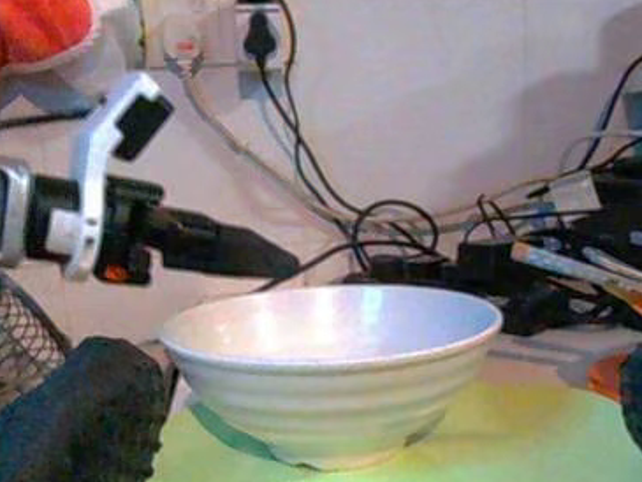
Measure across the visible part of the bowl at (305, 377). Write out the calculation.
Actual size: about 12.7 cm
Edges: (183, 377), (474, 377)
Apparent size = 474 - 183 = 291 px
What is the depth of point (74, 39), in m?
0.67
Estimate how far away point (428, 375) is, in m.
0.28
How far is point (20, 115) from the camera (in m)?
0.75
